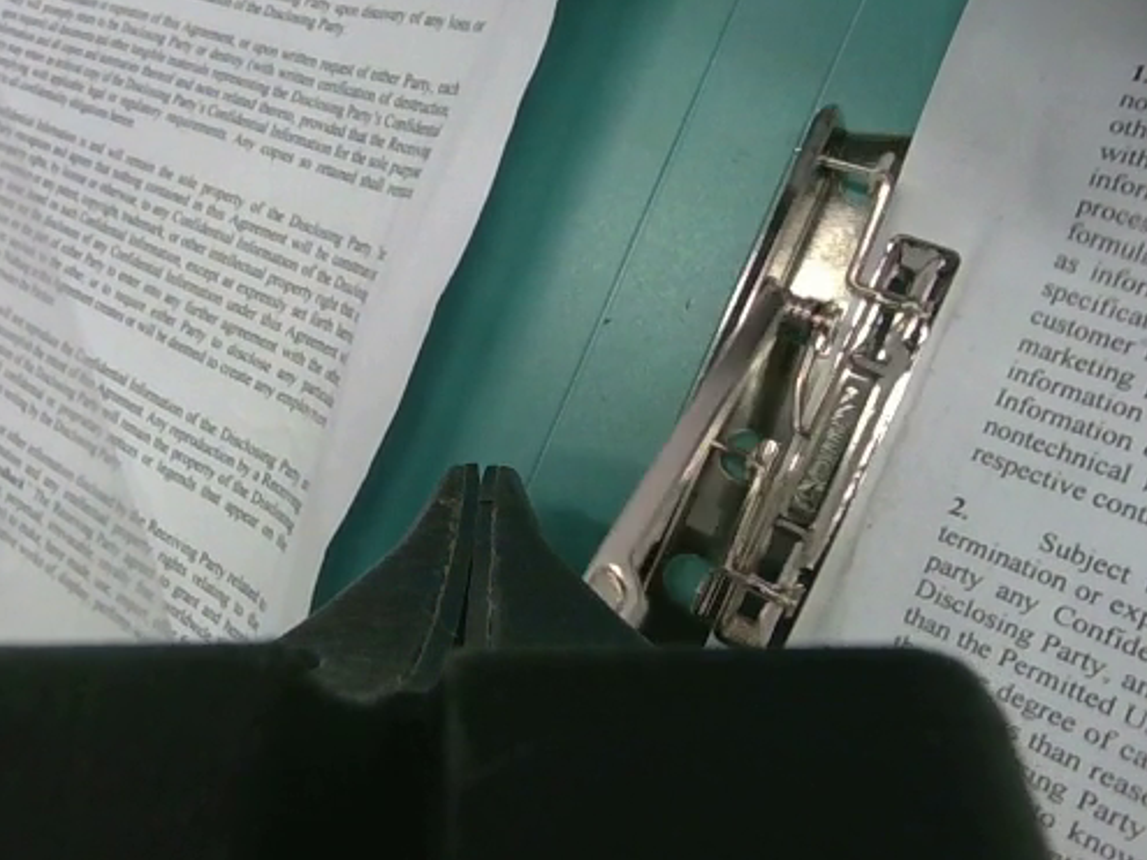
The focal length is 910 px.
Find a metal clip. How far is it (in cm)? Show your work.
Pixel: (717, 543)
Edge pixels: (709, 353), (881, 440)
Apparent size = √((881 − 709)² + (440 − 353)²) = 193 px
True size ≈ 3.0 cm
Depth = focal length × true size / apparent size = 910 × 3.0 / 193 = 14.1 cm
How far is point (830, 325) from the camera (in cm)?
14.5
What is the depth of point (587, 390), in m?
0.162
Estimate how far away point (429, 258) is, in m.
0.181
